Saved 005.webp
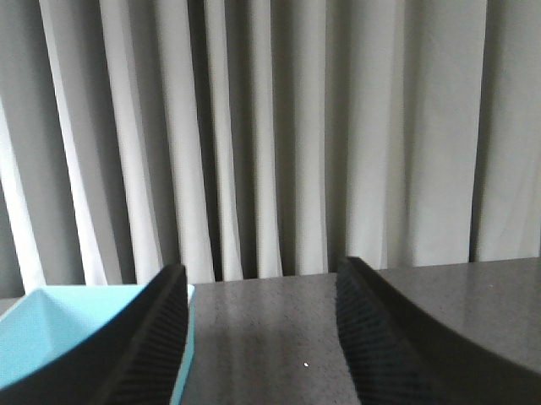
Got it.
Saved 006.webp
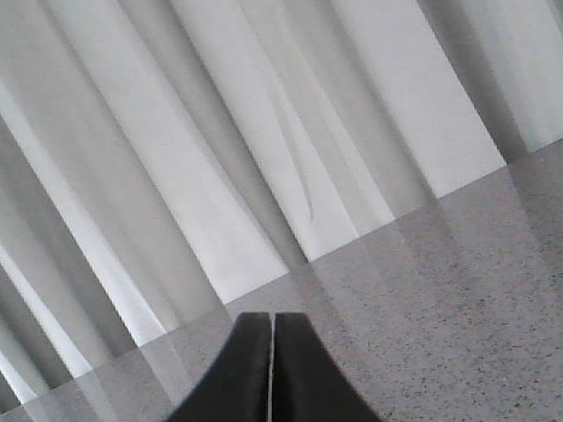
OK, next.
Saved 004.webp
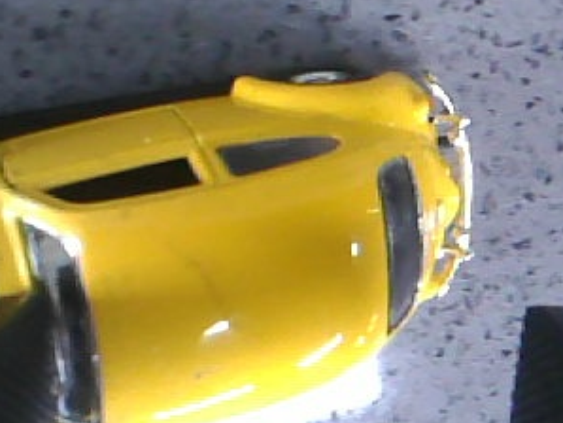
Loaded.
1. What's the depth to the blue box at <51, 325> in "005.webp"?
That's 62.3cm.
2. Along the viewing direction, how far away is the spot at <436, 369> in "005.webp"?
Looks like 6.7cm.
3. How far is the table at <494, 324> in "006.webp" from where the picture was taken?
Its depth is about 41.4cm.
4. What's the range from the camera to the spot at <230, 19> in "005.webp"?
I'd say 70.8cm.
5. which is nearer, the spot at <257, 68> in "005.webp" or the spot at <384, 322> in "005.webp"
The nearer one is the spot at <384, 322> in "005.webp".
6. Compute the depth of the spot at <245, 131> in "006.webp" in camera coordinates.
About 76.1cm.
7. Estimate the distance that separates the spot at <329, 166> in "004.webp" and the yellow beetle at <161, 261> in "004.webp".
About 2.6cm, straight-line.
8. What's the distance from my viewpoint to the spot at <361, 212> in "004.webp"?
The camera is 12.5cm from the spot at <361, 212> in "004.webp".
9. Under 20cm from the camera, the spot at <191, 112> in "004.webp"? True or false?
true
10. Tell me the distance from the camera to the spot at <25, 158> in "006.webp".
Approximately 78.3cm.
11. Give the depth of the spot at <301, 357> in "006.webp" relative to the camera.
Depth: 9.4cm.
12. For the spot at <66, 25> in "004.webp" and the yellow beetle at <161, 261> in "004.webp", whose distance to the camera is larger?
The spot at <66, 25> in "004.webp".
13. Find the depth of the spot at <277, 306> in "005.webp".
Roughly 72.2cm.
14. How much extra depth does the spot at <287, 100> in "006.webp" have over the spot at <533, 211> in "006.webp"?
Looks like 16.6cm.
